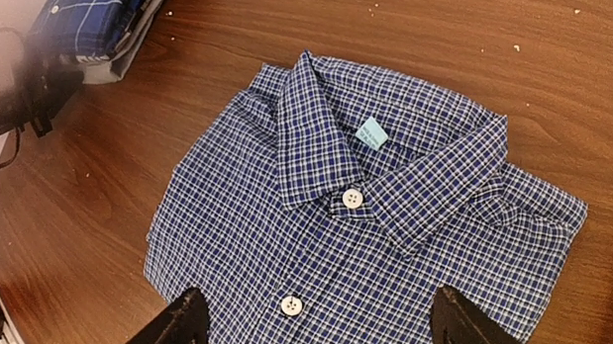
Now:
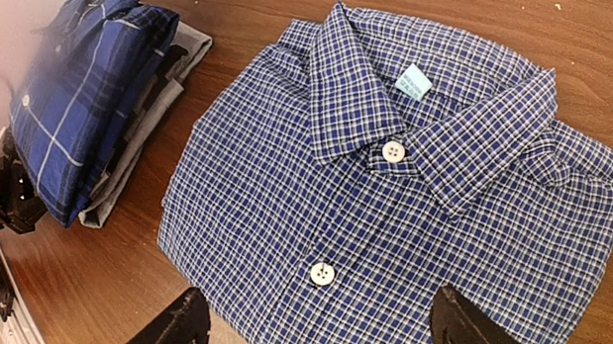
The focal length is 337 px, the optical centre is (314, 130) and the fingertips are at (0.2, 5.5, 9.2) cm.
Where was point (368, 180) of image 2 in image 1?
[330, 224]
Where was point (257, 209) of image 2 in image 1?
[233, 247]
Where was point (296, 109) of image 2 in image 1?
[266, 157]
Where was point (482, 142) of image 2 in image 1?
[433, 190]
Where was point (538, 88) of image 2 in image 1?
[488, 136]
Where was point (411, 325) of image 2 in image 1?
out of view
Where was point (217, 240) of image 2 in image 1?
[198, 274]
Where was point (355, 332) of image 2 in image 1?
out of view
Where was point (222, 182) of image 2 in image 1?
[201, 222]
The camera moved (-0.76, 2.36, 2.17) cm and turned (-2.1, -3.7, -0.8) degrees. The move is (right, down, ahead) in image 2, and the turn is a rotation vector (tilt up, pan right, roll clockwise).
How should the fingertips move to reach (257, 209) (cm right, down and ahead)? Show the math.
Match in image 1: (233, 247)
Lens distortion: too large to triangulate
Estimated depth ≈ 20.4 cm
Right of the camera ≈ -3.6 cm
Down from the camera ≈ 4.9 cm
From the fingertips = (right, down, depth) - fingertips = (-3.6, 4.9, 20.4) - (0.2, 5.5, 9.2) = (-3.8, -0.6, 11.2) cm
Would the fingertips close on that exact spot? no
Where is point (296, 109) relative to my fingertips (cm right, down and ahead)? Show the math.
Match in image 1: (266, 157)
Lens distortion: small
Corrected for the turn = (266, 157) rotated by (2.1, 3.7, 0.8) degrees = (288, 144)
Shift in y = 144 - 109 = 35 px
Pixels from centre = 144 - 130 = 14 px
Depth = (focal length * move down - pixels from centre * move ahead) / shift = (337 * 2.36 - 14 * 2.17) / 35 = (795.32 - 30.38) / 35 = 764.94 / 35 = 21.9 cm
Right of the camera = (x - centre x) * depth / focal length = (296 - 314) * 21.9 / 337 = -1.2 cm
Down from the camera = (y - centre y) * depth / focal length = (109 - 130) * 21.9 / 337 = -1.4 cm
From the fingertips = (right, down, depth) - fingertips = (-1.2, -1.4, 21.9) - (0.2, 5.5, 9.2) = (-1.4, -6.9, 12.7) cm
Would the fingertips close on that exact spot? no
